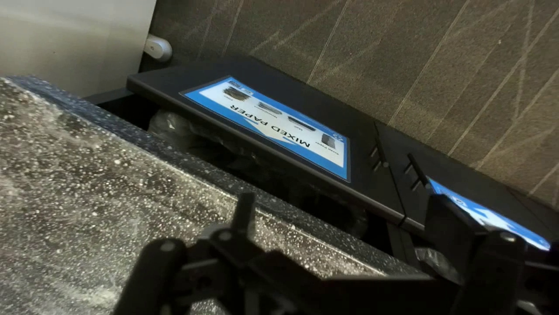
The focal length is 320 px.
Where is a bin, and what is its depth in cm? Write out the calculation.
Position in the image: (270, 129)
Edges: (167, 68), (392, 179)
Size in pixels = √((392 − 167)² + (179 − 68)²) = 251 px
Actual size ≈ 44.5 cm
Distance = focal length × actual size / size in pixels = 320 × 44.5 / 251 = 56.7 cm
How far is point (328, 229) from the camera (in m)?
0.32
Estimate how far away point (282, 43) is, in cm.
104.0
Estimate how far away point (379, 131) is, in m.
0.90
